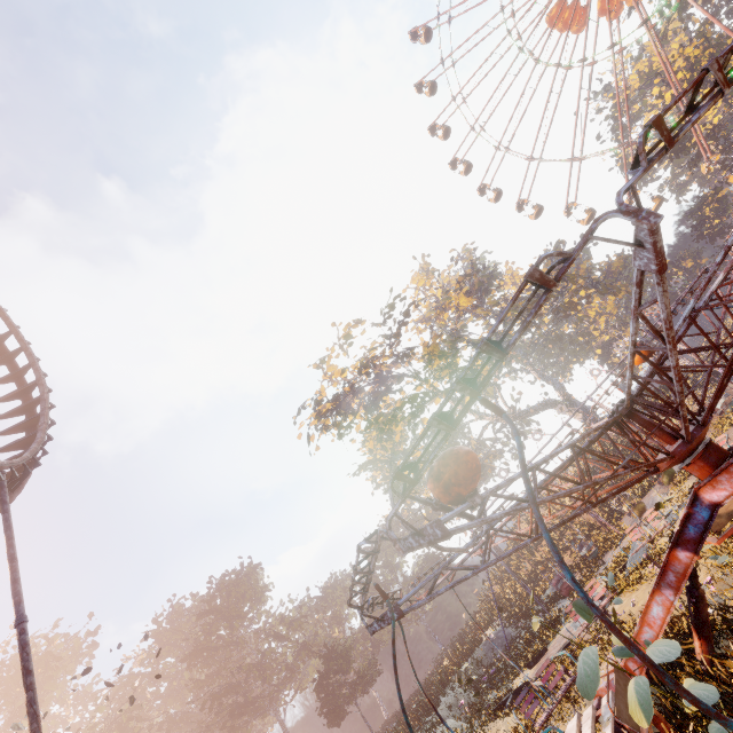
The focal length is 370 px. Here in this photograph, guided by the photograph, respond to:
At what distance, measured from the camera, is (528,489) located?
1.97m

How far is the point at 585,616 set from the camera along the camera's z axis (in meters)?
4.64

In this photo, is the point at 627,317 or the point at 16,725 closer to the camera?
the point at 16,725

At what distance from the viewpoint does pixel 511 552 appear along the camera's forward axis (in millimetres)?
4809

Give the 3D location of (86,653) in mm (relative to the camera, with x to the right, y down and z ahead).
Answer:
(-39875, 40853, 52188)

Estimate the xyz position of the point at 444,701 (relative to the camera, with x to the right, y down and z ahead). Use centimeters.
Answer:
(437, 1867, 2042)

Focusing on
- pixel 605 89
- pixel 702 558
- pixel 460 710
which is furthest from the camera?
pixel 605 89

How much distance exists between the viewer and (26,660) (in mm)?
6727

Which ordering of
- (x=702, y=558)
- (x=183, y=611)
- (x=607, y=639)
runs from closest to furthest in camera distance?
(x=702, y=558) → (x=607, y=639) → (x=183, y=611)

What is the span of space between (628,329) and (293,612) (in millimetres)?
66724

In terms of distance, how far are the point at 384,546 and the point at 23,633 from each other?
56.5 meters

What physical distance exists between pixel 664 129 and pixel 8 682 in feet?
230

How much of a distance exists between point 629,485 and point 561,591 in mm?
19914

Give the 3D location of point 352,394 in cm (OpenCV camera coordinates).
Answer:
(-136, 267, 3484)

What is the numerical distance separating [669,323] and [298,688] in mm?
64229

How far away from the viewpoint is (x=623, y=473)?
4.34 m

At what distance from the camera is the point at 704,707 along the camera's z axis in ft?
4.51

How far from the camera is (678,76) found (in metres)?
35.7

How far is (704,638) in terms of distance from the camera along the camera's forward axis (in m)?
5.71

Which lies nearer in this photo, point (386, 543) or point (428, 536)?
point (428, 536)

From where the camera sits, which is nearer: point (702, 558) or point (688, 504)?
point (688, 504)

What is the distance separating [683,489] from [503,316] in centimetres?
2108

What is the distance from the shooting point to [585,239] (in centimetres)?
204
